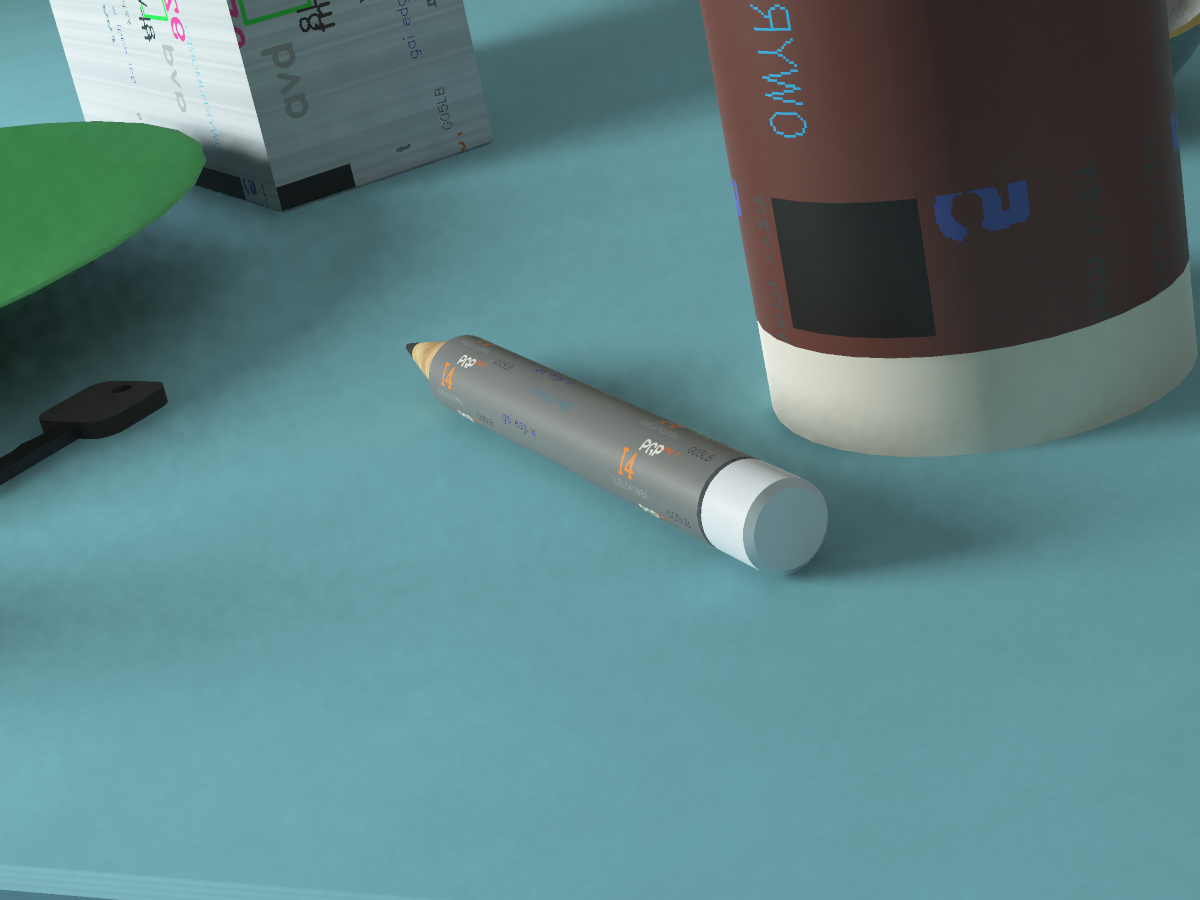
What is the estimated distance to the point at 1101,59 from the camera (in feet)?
0.861

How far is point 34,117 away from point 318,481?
428 mm

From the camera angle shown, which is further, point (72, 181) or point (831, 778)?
point (72, 181)

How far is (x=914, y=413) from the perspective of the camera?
279 mm

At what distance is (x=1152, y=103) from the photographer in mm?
271

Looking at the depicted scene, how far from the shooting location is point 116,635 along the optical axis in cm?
27.9

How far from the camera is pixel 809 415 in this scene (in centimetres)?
29.2

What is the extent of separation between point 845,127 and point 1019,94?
2.3 centimetres

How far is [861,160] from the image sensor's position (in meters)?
0.266

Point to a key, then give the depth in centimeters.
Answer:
[86,420], 36.0 centimeters

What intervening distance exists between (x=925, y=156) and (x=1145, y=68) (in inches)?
1.32

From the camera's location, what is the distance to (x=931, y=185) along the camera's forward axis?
0.867 feet

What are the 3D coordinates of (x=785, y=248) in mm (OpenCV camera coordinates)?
(26, -28, 281)

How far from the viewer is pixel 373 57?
49.5cm

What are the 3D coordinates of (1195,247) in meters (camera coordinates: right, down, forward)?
(0.101, -0.034, 0.339)

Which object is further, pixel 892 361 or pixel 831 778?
pixel 892 361

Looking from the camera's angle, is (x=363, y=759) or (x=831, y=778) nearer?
(x=831, y=778)

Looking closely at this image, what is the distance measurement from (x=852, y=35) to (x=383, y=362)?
0.136 meters
